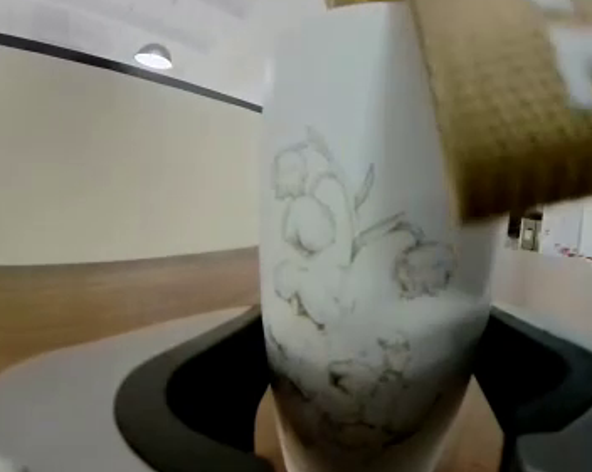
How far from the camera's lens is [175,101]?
363mm

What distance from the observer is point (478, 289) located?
2.51 inches

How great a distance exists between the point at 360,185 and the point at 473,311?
5.4cm

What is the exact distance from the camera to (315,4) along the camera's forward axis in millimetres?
2347

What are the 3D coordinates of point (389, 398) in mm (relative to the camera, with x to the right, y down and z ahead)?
(26, 54, 73)

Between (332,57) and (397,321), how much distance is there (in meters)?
0.074

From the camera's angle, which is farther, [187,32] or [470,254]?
[187,32]

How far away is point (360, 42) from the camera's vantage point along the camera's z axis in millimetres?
51

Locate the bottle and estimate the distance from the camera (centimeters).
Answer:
(364,314), 6.9 centimeters

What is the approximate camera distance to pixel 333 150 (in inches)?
2.43

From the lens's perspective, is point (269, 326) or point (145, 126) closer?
point (269, 326)

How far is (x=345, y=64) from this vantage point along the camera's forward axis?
0.179 ft

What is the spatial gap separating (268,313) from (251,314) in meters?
0.018

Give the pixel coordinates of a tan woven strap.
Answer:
[567, 61]

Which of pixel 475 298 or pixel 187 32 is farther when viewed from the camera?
pixel 187 32

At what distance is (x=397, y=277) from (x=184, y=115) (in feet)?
1.389

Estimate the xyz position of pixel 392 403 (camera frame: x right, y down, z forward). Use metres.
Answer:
(0.027, 0.056, 0.074)

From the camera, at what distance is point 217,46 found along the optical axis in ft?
12.334

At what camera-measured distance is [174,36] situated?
3443mm
